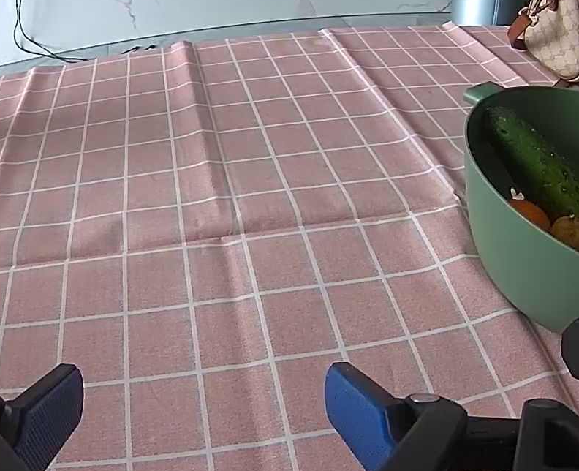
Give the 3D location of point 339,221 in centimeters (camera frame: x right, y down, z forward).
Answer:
(3.4, -1.0, 37.0)

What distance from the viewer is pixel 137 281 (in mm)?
325

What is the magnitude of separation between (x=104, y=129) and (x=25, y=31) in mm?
1385

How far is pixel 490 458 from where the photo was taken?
0.297 feet

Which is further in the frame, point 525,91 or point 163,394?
point 525,91

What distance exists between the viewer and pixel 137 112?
0.483 meters

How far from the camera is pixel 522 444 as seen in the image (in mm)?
80

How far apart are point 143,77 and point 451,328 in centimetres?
40.6

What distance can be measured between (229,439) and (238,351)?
0.177ft

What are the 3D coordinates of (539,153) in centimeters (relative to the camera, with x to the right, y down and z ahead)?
(15.8, -5.1, 31.5)

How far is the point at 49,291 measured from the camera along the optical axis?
31.6cm

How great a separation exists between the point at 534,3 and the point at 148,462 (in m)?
0.594

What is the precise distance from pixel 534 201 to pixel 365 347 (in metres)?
0.146

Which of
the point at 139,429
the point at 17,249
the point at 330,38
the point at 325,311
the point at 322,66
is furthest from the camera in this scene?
the point at 330,38

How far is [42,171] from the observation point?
0.417m

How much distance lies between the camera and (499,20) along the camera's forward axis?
5.145 ft

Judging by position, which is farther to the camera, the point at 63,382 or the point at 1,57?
the point at 1,57

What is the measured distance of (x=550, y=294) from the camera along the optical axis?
0.849 feet

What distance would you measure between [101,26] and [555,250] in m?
1.693

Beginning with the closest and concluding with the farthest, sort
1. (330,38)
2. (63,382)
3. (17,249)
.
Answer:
(63,382) < (17,249) < (330,38)

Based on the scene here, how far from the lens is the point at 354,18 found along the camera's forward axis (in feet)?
5.868

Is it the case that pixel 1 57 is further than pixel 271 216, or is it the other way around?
pixel 1 57

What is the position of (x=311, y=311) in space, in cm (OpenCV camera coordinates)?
(1.3, 4.3, 31.2)
